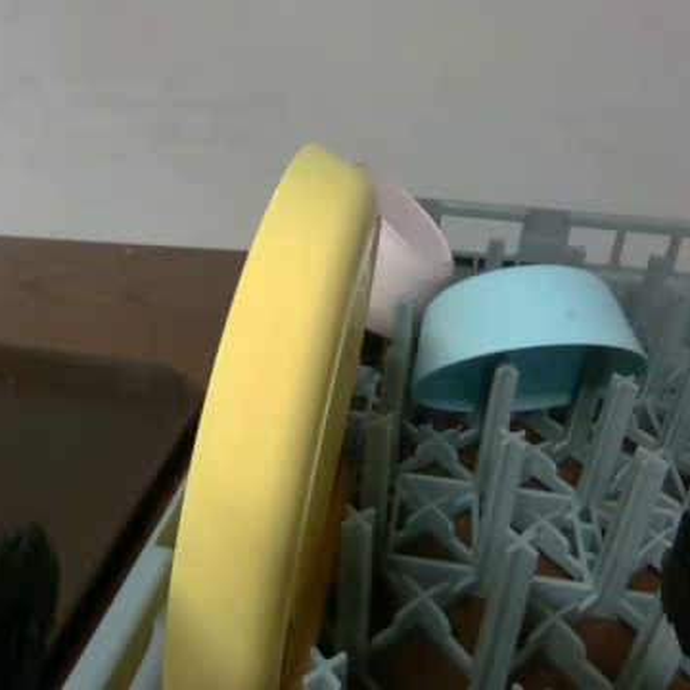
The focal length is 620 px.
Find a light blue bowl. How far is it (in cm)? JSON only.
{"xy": [533, 317], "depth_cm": 27.9}
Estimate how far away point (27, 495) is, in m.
0.330
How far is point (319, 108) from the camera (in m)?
0.537
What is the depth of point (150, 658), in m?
0.159
